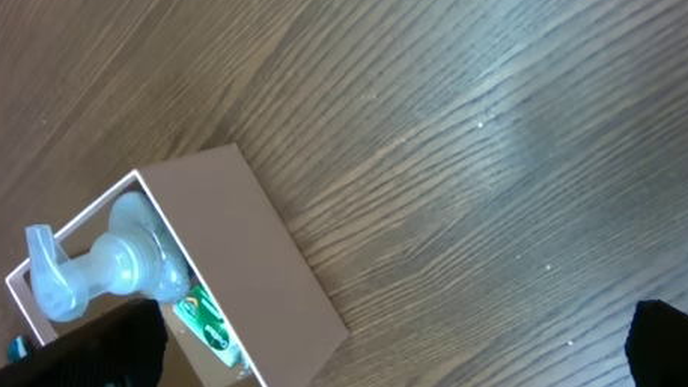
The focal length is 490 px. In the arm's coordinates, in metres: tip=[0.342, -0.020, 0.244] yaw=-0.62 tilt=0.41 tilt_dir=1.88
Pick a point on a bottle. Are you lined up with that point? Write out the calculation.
Bottle: pixel (133, 262)
Going straight down, the gripper lands at: (514, 135)
Error right in the picture ≈ -0.221 m
Error up in the picture ≈ -0.078 m
Picture right, in the arm's axes = (cos(yaw), sin(yaw)) = (cos(-0.62), sin(-0.62)) = (0.814, -0.581)
Picture up, in the arm's axes = (-sin(yaw), cos(yaw)) = (0.581, 0.814)
Move = error right × picture right + error up × picture up = -0.221 × (0.814, -0.581) + (-0.078) × (0.581, 0.814) = (-0.225, 0.065) m
New position = tip + move = (0.342, -0.020) + (-0.225, 0.065) = (0.117, 0.045) m
Length of the move = √((-0.225)² + 0.065²) = 0.234 m
Lined up (within 0.02 m)? 0.234 ≥ 0.02, so no
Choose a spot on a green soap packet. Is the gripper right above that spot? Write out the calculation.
Green soap packet: pixel (197, 310)
Going straight down, the gripper lands at: (514, 135)
Error right in the picture ≈ -0.257 m
Error up in the picture ≈ -0.168 m
Picture right, in the arm's axes = (cos(yaw), sin(yaw)) = (cos(-0.62), sin(-0.62)) = (0.814, -0.581)
Picture up, in the arm's axes = (-sin(yaw), cos(yaw)) = (0.581, 0.814)
Move = error right × picture right + error up × picture up = -0.257 × (0.814, -0.581) + (-0.168) × (0.581, 0.814) = (-0.307, 0.013) m
New position = tip + move = (0.342, -0.020) + (-0.307, 0.013) = (0.035, -0.007) m
Length of the move = √((-0.307)² + 0.013²) = 0.307 m
Lined up (within 0.02 m)? 0.307 ≥ 0.02, so no
